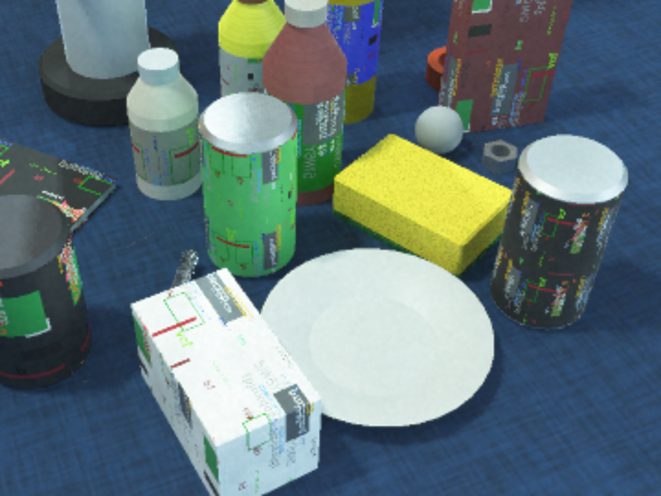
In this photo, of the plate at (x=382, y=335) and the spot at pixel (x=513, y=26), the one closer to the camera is the plate at (x=382, y=335).
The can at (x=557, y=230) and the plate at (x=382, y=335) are 14 centimeters apart.
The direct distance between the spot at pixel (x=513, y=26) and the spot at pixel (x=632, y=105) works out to 17 centimeters.
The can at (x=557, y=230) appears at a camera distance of 58 centimeters.
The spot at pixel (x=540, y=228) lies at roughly 59 centimeters from the camera.
